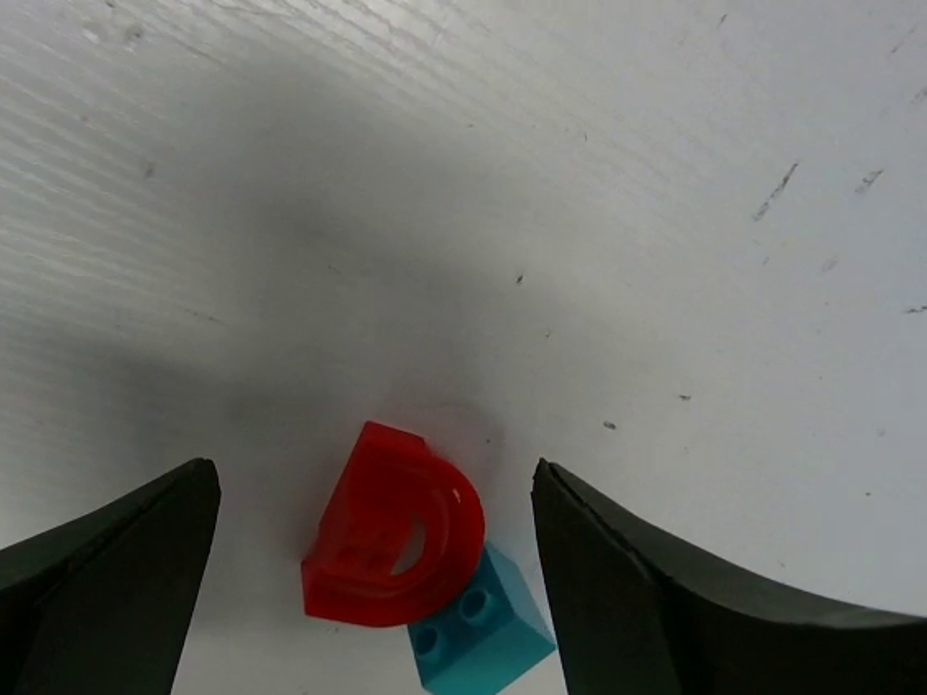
Camera view: the light blue lego near x=490, y=636 left or right of the gripper? Return JSON. -> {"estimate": "right"}
Report the depth value at the small red lego near x=395, y=485. I need it in centimetres. Return JSON. -> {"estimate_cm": 15.8}
What is the depth value of the light blue lego near x=490, y=636? I need it in centimetres. Return JSON. -> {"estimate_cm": 15.8}
How far laterally do the gripper fingers have to travel to be aligned with the small red lego near x=395, y=485? I need it in centimetres. Return JSON. Use signs: + is right. -> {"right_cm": 0.5}
